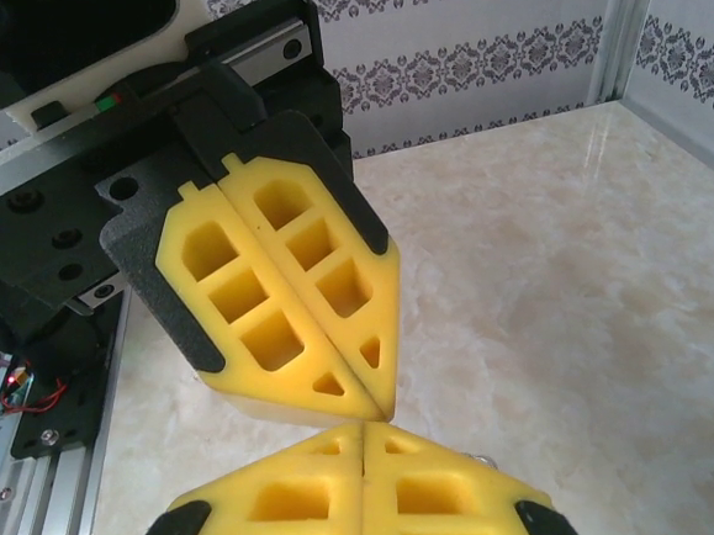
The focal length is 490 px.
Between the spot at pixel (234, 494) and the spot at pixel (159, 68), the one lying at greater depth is the spot at pixel (159, 68).
